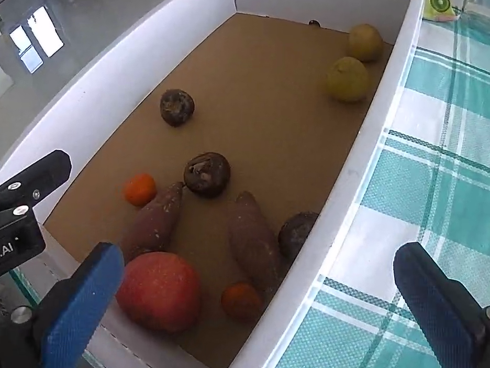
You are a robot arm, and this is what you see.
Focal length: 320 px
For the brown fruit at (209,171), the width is 44 mm.
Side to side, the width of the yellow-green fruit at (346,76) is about 47 mm.
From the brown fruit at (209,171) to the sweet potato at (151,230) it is 77 mm.
